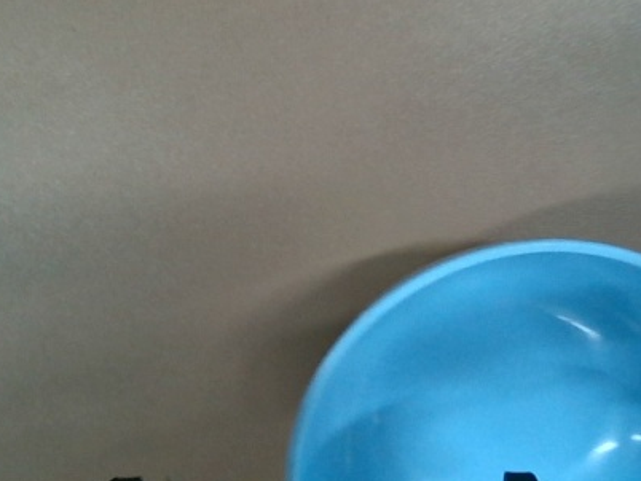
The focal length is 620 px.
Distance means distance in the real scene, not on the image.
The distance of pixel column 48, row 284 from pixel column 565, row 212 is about 0.18 meters.
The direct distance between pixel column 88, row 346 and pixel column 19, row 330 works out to 0.02 meters.
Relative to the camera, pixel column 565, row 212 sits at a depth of 0.20 meters.
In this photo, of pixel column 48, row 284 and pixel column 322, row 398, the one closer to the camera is pixel column 322, row 398.
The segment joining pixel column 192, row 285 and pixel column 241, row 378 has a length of 0.04 meters.
